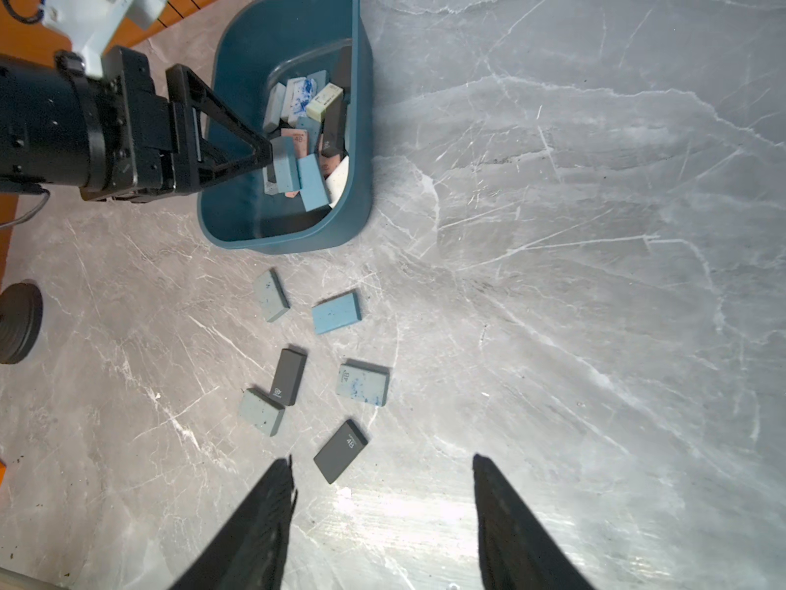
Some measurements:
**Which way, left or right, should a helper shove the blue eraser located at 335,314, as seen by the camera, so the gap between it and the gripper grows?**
Left.

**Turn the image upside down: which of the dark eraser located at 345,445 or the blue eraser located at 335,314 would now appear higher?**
The dark eraser.

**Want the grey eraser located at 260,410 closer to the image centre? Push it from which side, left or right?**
Left.

